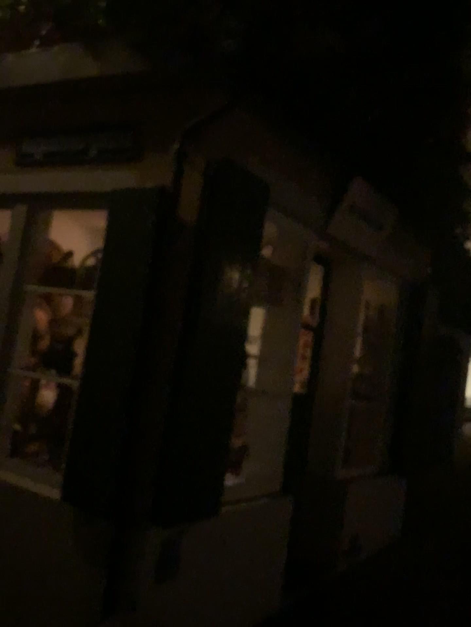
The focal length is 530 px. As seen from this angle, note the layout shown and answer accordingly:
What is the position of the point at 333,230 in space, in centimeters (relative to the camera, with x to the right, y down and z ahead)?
(67, -52, 361)

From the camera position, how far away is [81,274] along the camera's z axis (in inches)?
118

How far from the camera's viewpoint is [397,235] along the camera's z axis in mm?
4312

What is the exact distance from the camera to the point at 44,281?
302 cm

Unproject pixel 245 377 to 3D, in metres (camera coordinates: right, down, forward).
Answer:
(0.07, 0.45, 3.43)

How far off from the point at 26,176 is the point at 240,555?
2449 millimetres

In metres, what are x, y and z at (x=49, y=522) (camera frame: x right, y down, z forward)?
(-0.91, 1.05, 2.61)

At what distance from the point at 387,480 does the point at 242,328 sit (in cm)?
255

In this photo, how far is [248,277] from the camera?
268 cm

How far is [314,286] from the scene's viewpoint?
3867mm

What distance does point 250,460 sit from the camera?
3.44 meters

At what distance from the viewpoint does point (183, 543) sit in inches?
100.0

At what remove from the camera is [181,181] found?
8.21 feet

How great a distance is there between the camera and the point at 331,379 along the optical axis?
13.4 ft
